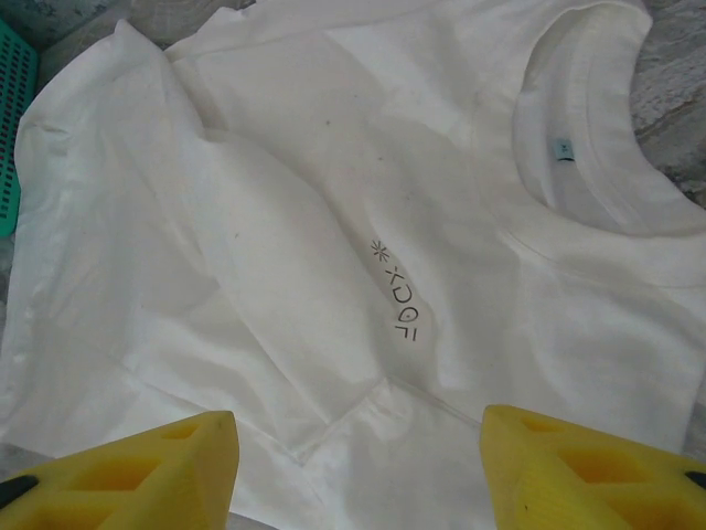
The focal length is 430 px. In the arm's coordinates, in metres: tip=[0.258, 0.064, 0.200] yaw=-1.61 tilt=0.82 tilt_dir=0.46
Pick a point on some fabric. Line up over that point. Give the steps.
Fabric: pixel (307, 220)
Going straight down, the gripper lands at: (502, 394)
Gap right in the image ≈ -0.134 m
Gap up in the image ≈ 0.132 m
Image right, in the arm's axes = (cos(yaw), sin(yaw)) = (cos(-1.61), sin(-1.61)) = (-0.039, -0.999)
Image up, in the arm's axes = (-sin(yaw), cos(yaw)) = (0.999, -0.039)
Move = gap right × image right + gap up × image up = -0.134 × (-0.039, -0.999) + 0.132 × (0.999, -0.039) = (0.137, 0.129) m
Goal = tip + move = (0.258, 0.064) + (0.137, 0.129) = (0.395, 0.193) m
Length of the move = √(0.137² + 0.129²) = 0.188 m
Lined up before the move (within 0.02 m)? 0.188 ≥ 0.02, so no
